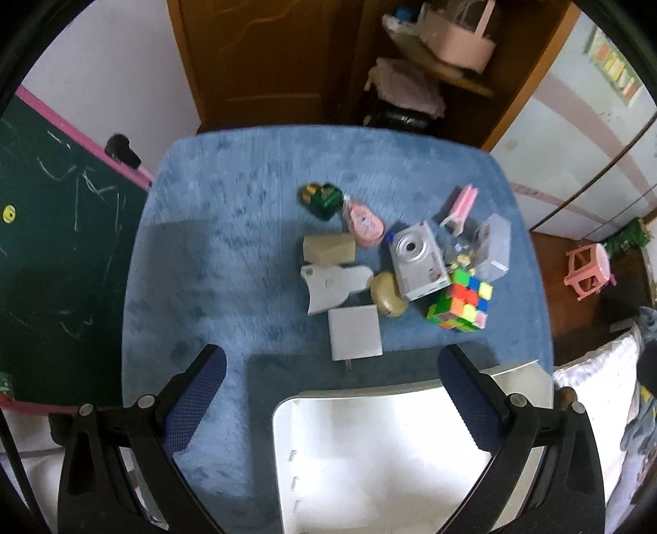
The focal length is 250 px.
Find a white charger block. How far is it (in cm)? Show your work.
Position in the image: (355, 334)
Opposite edges: (352, 306), (357, 358)
Span in the image = √((357 − 352)² + (358 − 306)²) = 52 px
Actual span ≈ 5.3 cm
Depth = focal length × actual span / span in the image = 250 × 5.3 / 52 = 25.5 cm
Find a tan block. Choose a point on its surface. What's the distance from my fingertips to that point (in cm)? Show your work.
Where the fingertips would meet: at (329, 340), depth ≈ 13.1 cm
Tan block: at (329, 249), depth ≈ 25.7 cm
Forward = object depth − fingertip depth = 25.7 − 13.1 = 12.6 cm
Right of the fingertips ≈ 0.0 cm
Down from the fingertips ≈ -6.0 cm
Distance = √(forward² + right² + down²) = √(12.6² + 0.0² + (-6.0)²) = 14.0 cm
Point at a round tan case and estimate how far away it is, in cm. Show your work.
Position in the image: (388, 295)
Opposite edges: (375, 275), (398, 316)
Span in the image = √((398 − 375)² + (316 − 275)²) = 47 px
Actual span ≈ 5.0 cm
Depth = focal length × actual span / span in the image = 250 × 5.0 / 47 = 26.6 cm
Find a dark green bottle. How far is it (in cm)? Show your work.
Position in the image: (325, 199)
Opposite edges: (309, 211), (334, 185)
Span in the image = √((334 − 309)² + (211 − 185)²) = 36 px
Actual span ≈ 4.3 cm
Depth = focal length × actual span / span in the image = 250 × 4.3 / 36 = 29.9 cm
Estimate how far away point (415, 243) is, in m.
0.275
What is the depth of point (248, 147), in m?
0.332
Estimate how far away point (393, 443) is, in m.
0.216
